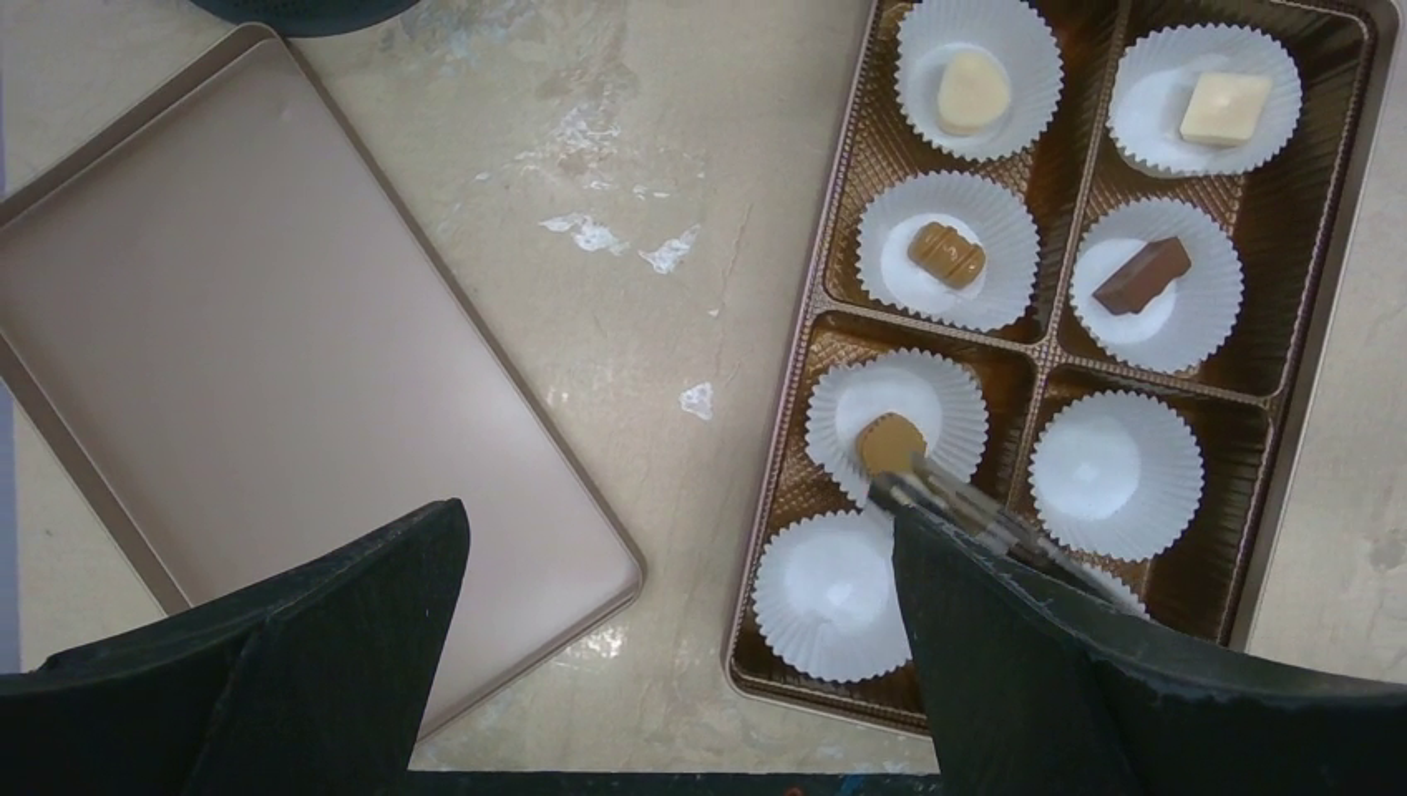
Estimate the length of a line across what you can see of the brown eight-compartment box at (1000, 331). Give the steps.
Actual size ≈ 20.1 cm
Opposite edges: (806, 285), (1303, 403)
Size in pixels = √((1303 − 806)² + (403 − 285)²) = 511 px
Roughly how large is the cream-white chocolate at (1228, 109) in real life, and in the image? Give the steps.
Actual size ≈ 2.9 cm
Opposite edges: (1191, 96), (1258, 120)
Size in pixels = √((1258 − 1191)² + (120 − 96)²) = 71 px
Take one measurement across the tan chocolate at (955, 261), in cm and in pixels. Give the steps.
Actual size ≈ 3.2 cm
Opposite edges: (918, 235), (977, 276)
Size in pixels = √((977 − 918)² + (276 − 235)²) = 72 px
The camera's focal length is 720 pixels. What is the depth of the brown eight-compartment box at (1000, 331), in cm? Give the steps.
Distance = focal length × actual size ÷ size in pixels = 720 × 20.1 ÷ 511 = 28.3 cm
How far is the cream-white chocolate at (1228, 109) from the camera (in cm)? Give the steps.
Distance = focal length × actual size ÷ size in pixels = 720 × 2.9 ÷ 71 = 29.4 cm
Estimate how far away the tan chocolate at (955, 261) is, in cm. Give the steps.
Distance = focal length × actual size ÷ size in pixels = 720 × 3.2 ÷ 72 = 32.0 cm
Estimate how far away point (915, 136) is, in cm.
31.5
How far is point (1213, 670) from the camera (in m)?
0.07
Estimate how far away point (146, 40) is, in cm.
34.3
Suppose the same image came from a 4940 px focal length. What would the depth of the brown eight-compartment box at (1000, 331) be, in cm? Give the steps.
Distance = focal length × actual size ÷ size in pixels = 4940 × 20.1 ÷ 511 = 194.3 cm
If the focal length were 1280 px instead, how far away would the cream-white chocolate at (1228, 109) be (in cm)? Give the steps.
Distance = focal length × actual size ÷ size in pixels = 1280 × 2.9 ÷ 71 = 52.3 cm
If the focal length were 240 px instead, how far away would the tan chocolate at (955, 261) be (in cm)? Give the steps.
Distance = focal length × actual size ÷ size in pixels = 240 × 3.2 ÷ 72 = 10.7 cm
